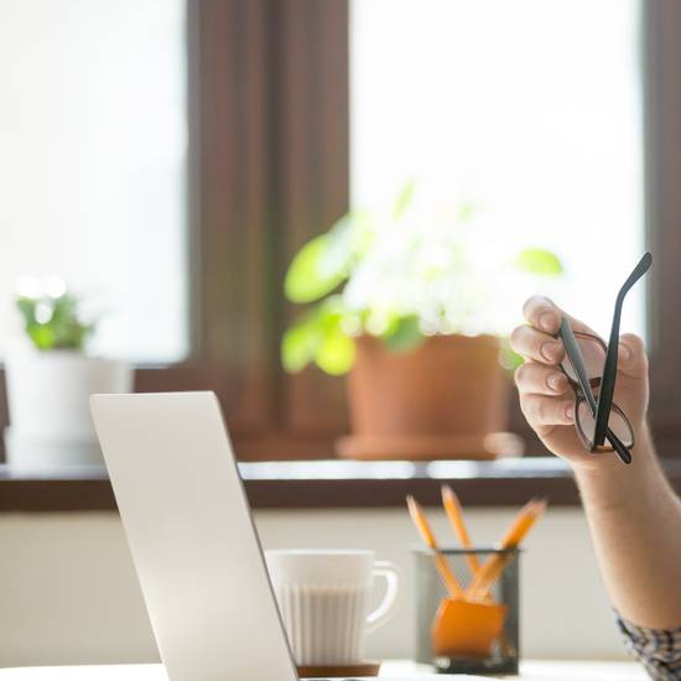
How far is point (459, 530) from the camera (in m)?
2.929
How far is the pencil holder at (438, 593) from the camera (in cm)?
286.0
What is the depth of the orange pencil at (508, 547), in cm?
287.8
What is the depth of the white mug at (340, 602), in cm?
279.3
